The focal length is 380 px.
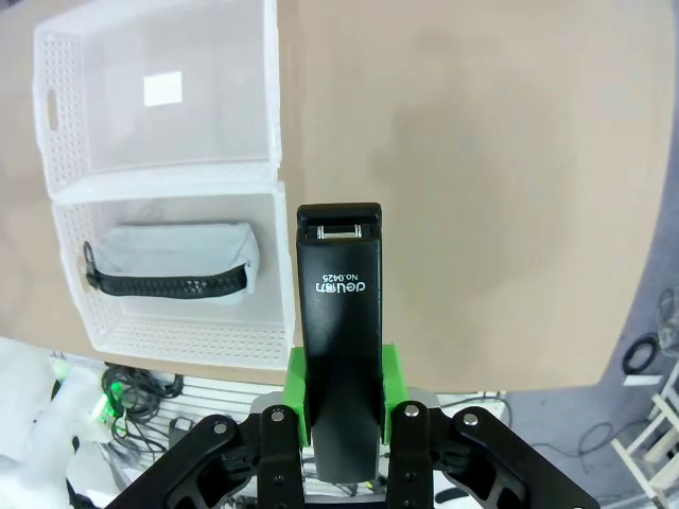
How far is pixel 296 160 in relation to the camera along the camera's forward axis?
15.97 inches

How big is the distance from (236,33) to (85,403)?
2.593ft

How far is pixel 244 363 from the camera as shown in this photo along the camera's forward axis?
433 millimetres

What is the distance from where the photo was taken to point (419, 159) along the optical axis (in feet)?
1.30

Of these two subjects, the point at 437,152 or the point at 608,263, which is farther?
the point at 608,263

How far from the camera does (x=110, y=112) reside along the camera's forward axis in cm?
38.5

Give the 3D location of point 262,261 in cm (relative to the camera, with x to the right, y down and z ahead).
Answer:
(-9.4, 0.0, 45.6)

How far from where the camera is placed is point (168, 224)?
1.457ft

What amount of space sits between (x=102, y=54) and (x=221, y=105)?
7.11 inches

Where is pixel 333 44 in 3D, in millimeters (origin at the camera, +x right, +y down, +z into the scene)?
(-7, -222, 351)

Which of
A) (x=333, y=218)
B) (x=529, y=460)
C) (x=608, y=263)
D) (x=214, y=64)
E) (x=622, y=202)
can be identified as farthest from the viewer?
(x=608, y=263)

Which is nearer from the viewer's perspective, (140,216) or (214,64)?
(214,64)

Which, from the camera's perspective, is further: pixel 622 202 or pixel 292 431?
pixel 622 202

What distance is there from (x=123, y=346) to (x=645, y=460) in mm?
3107

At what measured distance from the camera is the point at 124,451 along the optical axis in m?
0.86

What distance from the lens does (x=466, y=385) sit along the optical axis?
522 mm

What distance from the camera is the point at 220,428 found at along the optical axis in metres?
0.10

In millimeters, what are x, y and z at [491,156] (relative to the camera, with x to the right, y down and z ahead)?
(165, -115, 389)

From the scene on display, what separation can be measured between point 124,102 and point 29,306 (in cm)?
43.2

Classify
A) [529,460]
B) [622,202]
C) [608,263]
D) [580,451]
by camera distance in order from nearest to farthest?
[529,460] < [622,202] < [608,263] < [580,451]

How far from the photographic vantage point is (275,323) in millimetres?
491

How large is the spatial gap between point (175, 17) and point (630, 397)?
249.8 cm

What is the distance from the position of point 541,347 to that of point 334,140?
0.40 metres
